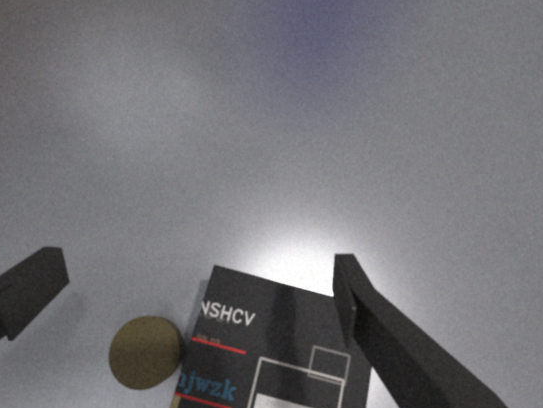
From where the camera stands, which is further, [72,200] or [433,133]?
[433,133]

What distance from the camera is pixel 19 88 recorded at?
0.265m

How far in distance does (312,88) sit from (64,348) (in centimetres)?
25.1

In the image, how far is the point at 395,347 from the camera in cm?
7.7

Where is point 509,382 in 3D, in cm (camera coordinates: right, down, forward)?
(15.0, 11.3, 21.8)

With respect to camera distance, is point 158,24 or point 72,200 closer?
point 72,200

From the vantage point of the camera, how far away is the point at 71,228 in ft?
0.764

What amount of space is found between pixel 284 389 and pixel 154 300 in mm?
104

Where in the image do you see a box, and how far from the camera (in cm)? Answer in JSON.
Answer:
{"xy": [271, 366], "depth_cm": 16.4}

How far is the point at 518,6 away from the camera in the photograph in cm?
32.8

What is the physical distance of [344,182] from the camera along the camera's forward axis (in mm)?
257

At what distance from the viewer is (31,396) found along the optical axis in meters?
0.200

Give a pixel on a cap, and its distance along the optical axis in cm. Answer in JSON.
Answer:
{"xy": [145, 352], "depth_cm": 19.6}

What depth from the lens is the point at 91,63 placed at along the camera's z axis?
277mm

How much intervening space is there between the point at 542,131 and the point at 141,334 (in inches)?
13.21

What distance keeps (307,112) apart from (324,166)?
0.157 feet

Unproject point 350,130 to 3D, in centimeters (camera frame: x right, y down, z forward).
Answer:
(6.2, -5.8, 27.2)

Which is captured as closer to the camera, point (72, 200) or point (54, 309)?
point (54, 309)

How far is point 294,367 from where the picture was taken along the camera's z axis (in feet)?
0.540
